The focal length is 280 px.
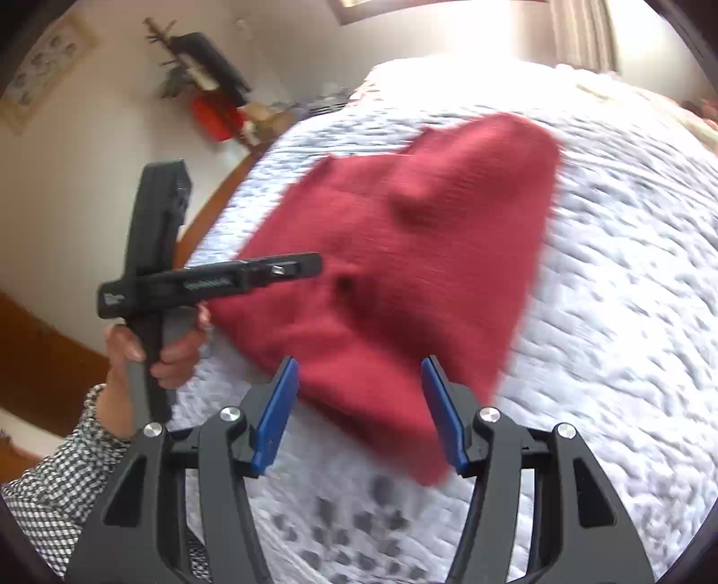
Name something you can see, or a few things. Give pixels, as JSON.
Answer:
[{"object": "checked sleeve", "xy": [59, 484]}]

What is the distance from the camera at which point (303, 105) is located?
6.577 ft

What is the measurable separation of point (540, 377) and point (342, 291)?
0.558ft

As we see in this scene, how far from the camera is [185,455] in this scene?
0.063 meters

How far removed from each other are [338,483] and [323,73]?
8.276 ft

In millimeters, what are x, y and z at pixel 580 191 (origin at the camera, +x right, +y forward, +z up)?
(210, 187, 99)

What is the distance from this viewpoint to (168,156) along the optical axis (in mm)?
1502

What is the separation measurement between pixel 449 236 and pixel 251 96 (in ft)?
8.427

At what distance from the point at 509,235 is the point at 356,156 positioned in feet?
0.903

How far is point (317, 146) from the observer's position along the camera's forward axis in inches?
17.40

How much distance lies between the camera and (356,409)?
17.5 cm

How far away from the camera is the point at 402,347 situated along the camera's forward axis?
7.32 inches

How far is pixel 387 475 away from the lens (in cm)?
17.8

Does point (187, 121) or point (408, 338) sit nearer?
point (408, 338)

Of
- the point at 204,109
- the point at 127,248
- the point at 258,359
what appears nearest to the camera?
the point at 127,248

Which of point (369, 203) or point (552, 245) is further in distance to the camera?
point (369, 203)

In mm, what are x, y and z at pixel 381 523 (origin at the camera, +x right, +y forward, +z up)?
(16, 161, -178)

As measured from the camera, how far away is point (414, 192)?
193 mm
